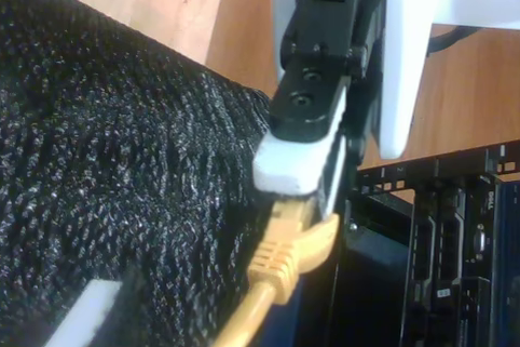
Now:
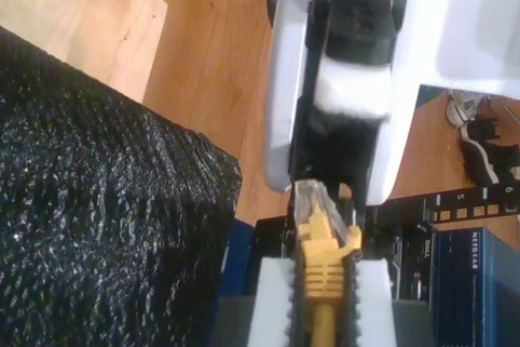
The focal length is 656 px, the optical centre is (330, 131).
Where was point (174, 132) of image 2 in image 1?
[232, 90]
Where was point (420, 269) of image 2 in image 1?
[483, 221]
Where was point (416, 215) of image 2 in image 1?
[479, 167]
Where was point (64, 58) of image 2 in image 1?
[126, 22]
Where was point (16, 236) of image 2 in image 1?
[82, 190]
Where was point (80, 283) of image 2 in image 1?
[145, 236]
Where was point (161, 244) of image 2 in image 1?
[223, 199]
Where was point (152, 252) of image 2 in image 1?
[215, 206]
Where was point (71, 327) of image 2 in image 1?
[138, 277]
